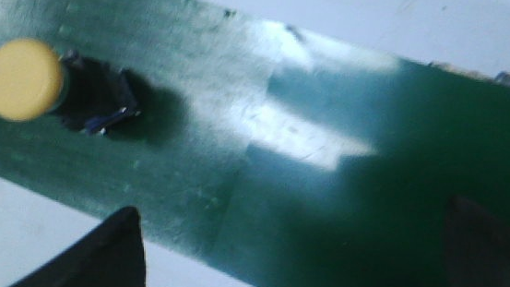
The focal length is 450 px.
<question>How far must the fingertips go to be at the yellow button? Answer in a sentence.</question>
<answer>The fingertips are 14.5 cm from the yellow button.</answer>
